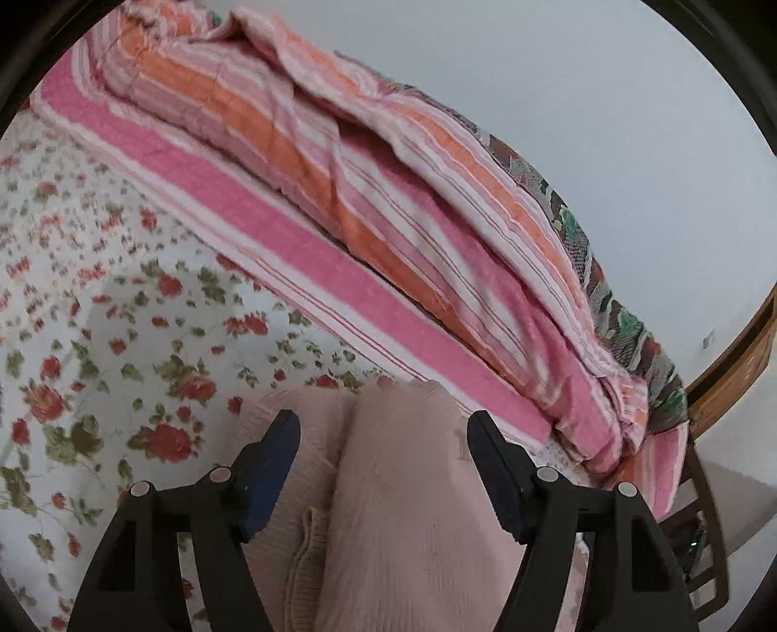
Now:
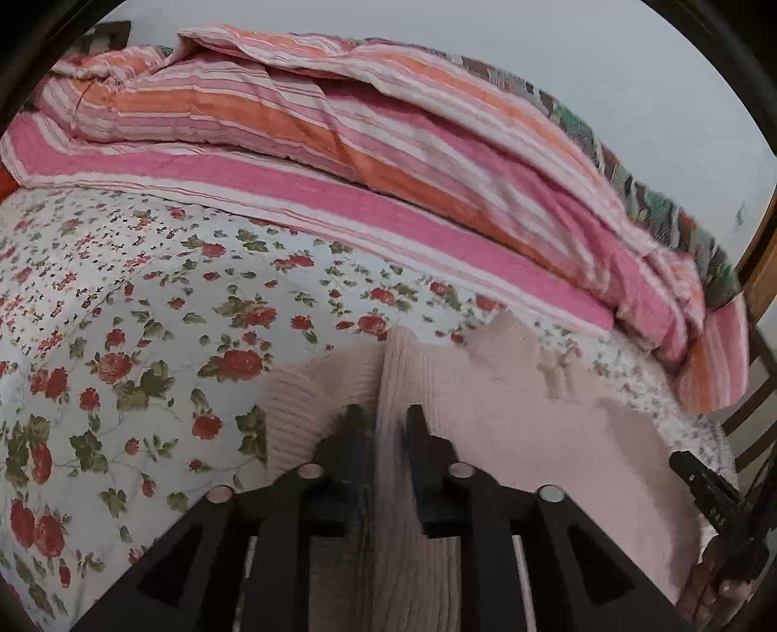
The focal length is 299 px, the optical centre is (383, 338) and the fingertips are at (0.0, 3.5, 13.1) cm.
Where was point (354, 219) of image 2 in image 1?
[322, 286]
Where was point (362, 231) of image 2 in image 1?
[325, 303]
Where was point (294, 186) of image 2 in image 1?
[274, 227]
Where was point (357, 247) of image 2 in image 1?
[316, 320]
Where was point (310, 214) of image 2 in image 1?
[279, 267]
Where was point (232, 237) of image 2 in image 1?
[193, 275]
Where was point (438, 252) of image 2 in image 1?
[396, 342]
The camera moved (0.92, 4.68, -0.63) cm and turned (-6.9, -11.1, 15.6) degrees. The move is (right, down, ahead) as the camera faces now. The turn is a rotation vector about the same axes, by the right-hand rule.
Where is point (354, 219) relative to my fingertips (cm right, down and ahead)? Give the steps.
Match in image 1: (322, 286)
Lens distortion: too large to triangulate
Estimated depth ~ 28.3 cm
Right of the camera ~ -2.9 cm
Down from the camera ~ -11.9 cm
Offset = (right, down, depth) - fingertips = (-2.9, -11.9, 28.3) - (0.0, 3.5, 13.1) = (-2.9, -15.4, 15.2) cm
Between the fingers? no
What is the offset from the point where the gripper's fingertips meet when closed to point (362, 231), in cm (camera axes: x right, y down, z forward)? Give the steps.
Match in image 1: (325, 303)
Lens distortion: too large to triangulate
Estimated depth ~ 27.8 cm
Right of the camera ~ -2.1 cm
Down from the camera ~ -10.4 cm
Offset = (right, down, depth) - fingertips = (-2.1, -10.4, 27.8) - (0.0, 3.5, 13.1) = (-2.1, -13.9, 14.7) cm
Between the fingers? no
